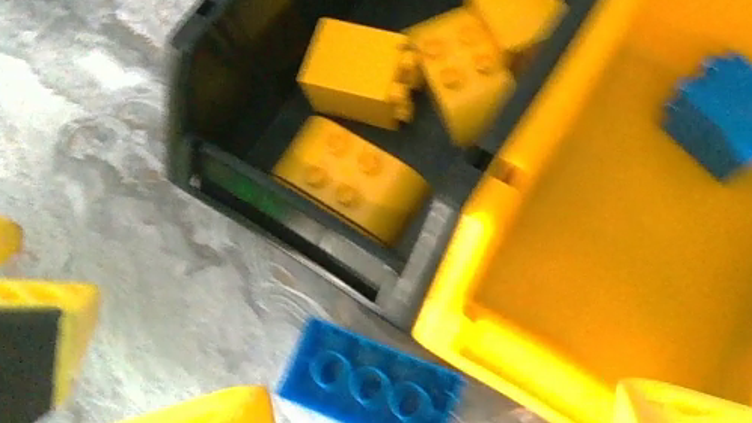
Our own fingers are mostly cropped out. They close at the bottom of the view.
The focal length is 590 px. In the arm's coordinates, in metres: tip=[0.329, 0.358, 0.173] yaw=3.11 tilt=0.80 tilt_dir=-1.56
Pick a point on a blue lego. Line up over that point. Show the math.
Blue lego: pixel (391, 395)
Going straight down, the gripper lands at: (462, 409)
Gap right in the picture ≈ -0.026 m
Gap up in the picture ≈ 0.005 m
Picture right, in the arm's axes = (cos(yaw), sin(yaw)) = (cos(3.11), sin(3.11)) = (-1.000, 0.032)
Picture up, in the arm's axes = (-sin(yaw), cos(yaw)) = (-0.032, -1.000)
Move = gap right × picture right + gap up × picture up = -0.026 × (-1.000, 0.032) + 0.005 × (-0.032, -1.000) = (0.026, -0.006) m
New position = tip + move = (0.329, 0.358) + (0.026, -0.006) = (0.355, 0.352) m
Length of the move = √(0.026² + (-0.006)²) = 0.027 m
Lined up to begin with (within 0.02 m)? 0.027 ≥ 0.02, so no
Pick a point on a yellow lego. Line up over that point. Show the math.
Yellow lego: pixel (330, 164)
Going straight down, the gripper lands at: (462, 409)
Gap right in the picture ≈ -0.051 m
Gap up in the picture ≈ 0.097 m
Picture right, in the arm's axes = (cos(yaw), sin(yaw)) = (cos(3.11), sin(3.11)) = (-1.000, 0.032)
Picture up, in the arm's axes = (-sin(yaw), cos(yaw)) = (-0.032, -1.000)
Move = gap right × picture right + gap up × picture up = -0.051 × (-1.000, 0.032) + 0.097 × (-0.032, -1.000) = (0.048, -0.099) m
New position = tip + move = (0.329, 0.358) + (0.048, -0.099) = (0.377, 0.259) m
Length of the move = √(0.048² + (-0.099)²) = 0.110 m
Lined up to begin with (within 0.02 m)? 0.110 ≥ 0.02, so no
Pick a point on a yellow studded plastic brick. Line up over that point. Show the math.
Yellow studded plastic brick: pixel (470, 83)
Going straight down, the gripper lands at: (462, 409)
Gap right in the picture ≈ 0.008 m
Gap up in the picture ≈ 0.132 m
Picture right, in the arm's axes = (cos(yaw), sin(yaw)) = (cos(3.11), sin(3.11)) = (-1.000, 0.032)
Picture up, in the arm's axes = (-sin(yaw), cos(yaw)) = (-0.032, -1.000)
Move = gap right × picture right + gap up × picture up = 0.008 × (-1.000, 0.032) + 0.132 × (-0.032, -1.000) = (-0.012, -0.132) m
New position = tip + move = (0.329, 0.358) + (-0.012, -0.132) = (0.317, 0.226) m
Length of the move = √((-0.012)² + (-0.132)²) = 0.133 m
Lined up to begin with (within 0.02 m)? 0.133 ≥ 0.02, so no
